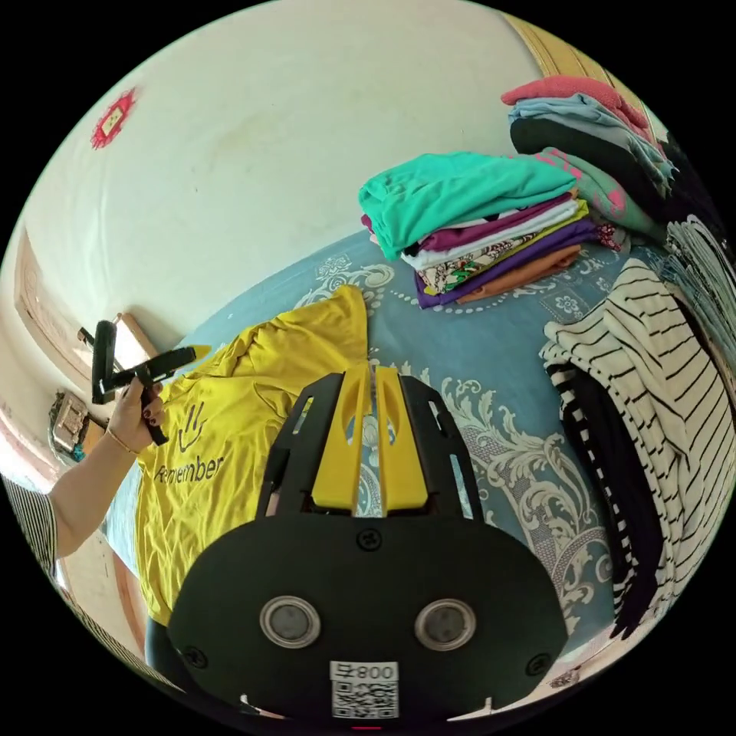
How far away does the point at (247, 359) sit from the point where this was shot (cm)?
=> 48.3
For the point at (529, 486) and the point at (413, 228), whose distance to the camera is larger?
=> point at (413, 228)
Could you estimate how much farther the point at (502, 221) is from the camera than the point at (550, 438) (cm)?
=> 4.9
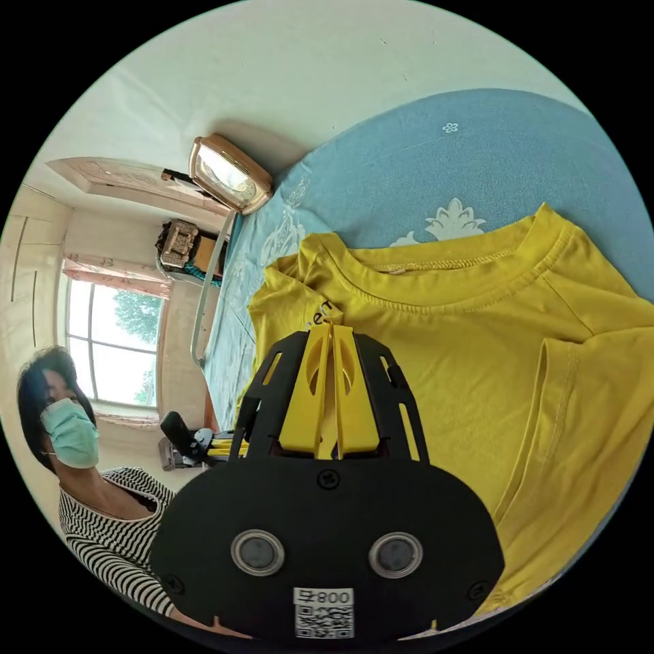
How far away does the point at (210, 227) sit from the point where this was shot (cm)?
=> 188.7
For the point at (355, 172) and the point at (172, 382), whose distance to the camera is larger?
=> point at (172, 382)
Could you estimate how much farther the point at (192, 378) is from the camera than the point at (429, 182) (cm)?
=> 305.2
